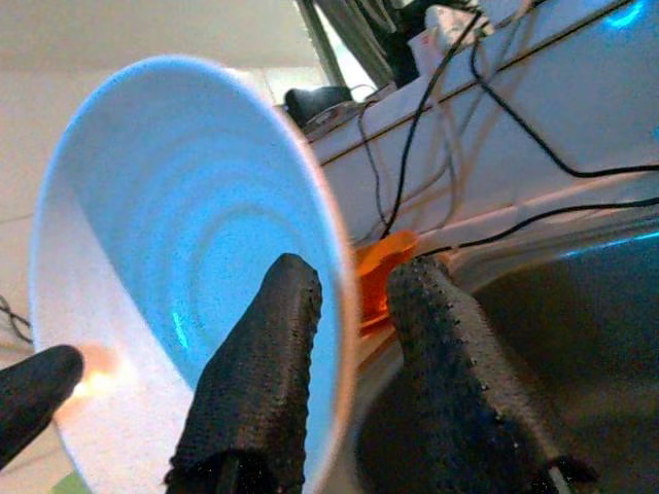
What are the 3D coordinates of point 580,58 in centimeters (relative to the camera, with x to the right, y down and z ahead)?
(25.9, -18.8, 42.0)

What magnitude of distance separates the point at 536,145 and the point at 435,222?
0.581ft

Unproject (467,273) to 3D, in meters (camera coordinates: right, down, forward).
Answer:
(0.161, 0.039, 0.475)

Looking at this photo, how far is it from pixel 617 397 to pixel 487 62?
38.0 cm

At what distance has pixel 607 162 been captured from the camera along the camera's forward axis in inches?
17.41

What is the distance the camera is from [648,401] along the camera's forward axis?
0.392m

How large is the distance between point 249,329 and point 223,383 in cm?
1.1

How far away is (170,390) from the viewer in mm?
193

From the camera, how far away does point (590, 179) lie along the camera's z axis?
458mm

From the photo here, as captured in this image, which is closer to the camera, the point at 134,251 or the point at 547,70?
the point at 134,251

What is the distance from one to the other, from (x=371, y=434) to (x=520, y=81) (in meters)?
0.406

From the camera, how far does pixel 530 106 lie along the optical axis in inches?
18.19

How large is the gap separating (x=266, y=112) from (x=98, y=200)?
0.120 m

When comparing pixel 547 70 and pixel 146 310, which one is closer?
pixel 146 310

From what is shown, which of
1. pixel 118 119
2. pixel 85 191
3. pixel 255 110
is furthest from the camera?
pixel 85 191

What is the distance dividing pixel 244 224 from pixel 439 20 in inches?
17.58

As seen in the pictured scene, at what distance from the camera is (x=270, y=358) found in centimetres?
6.6

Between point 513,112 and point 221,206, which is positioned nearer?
point 221,206

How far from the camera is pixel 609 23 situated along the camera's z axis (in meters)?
0.396

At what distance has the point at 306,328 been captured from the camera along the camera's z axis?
0.258ft

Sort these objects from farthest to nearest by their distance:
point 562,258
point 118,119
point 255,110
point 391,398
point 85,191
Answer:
point 562,258, point 391,398, point 85,191, point 118,119, point 255,110

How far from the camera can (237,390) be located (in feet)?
0.201

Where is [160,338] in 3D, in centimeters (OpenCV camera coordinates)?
(-8.5, 4.9, 20.3)
